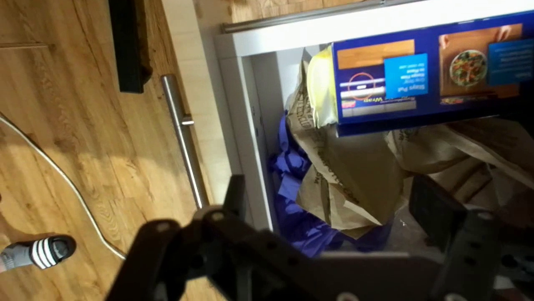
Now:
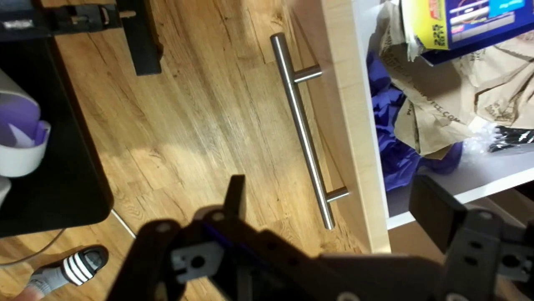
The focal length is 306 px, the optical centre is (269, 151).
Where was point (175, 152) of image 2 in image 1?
[150, 167]
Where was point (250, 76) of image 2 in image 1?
hidden
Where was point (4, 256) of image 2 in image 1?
out of view
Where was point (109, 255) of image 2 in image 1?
[76, 248]
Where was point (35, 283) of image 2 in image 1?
[2, 256]
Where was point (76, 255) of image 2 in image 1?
[46, 240]
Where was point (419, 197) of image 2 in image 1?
on the gripper
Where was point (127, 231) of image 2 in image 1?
[95, 229]
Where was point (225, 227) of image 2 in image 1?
on the gripper
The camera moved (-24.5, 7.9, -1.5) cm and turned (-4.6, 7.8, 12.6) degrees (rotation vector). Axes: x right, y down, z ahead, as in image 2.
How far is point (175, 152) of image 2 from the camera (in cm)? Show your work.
Match in image 1: (150, 167)
Lens distortion: small
With the camera's turn undone = (150, 167) rotated by (4.6, -7.8, -12.6) degrees = (104, 175)
Disparity in x = 104 − 175 = -71 px
Pixels from centre = 104 − 269 = -165 px
Depth = (focal length × move right − pixels from centre × move ahead) ÷ disparity = (306 × (-24.5) − (-165) × (-1.5)) ÷ (-71) = (-7497 − 247.5) ÷ (-71) = -7744.5 ÷ (-71) = 109.1 cm
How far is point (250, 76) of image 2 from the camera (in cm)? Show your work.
Match in image 1: hidden, so can't triangulate
Depth ≈ 100.7 cm
